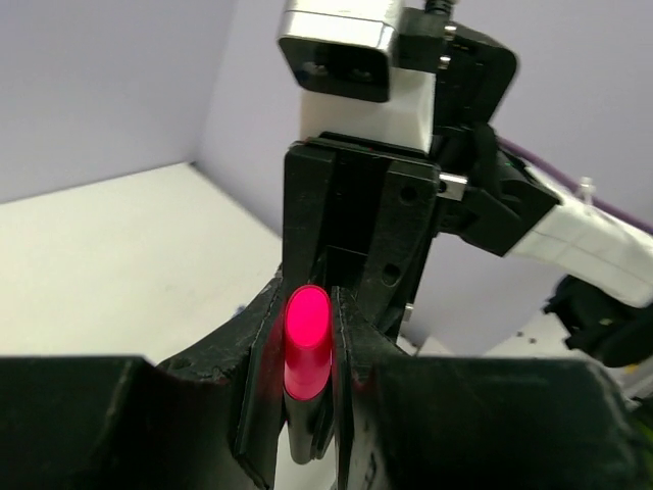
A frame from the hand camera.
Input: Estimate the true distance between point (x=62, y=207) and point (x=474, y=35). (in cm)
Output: 71.7 centimetres.
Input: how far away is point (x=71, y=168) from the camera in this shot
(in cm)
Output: 74.9 centimetres.
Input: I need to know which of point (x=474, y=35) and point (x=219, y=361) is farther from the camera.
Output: Point (x=474, y=35).
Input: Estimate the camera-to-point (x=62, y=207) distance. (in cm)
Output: 68.1 centimetres.
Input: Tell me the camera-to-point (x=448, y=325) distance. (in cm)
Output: 82.2 centimetres.
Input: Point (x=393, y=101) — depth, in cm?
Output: 15.7 centimetres.
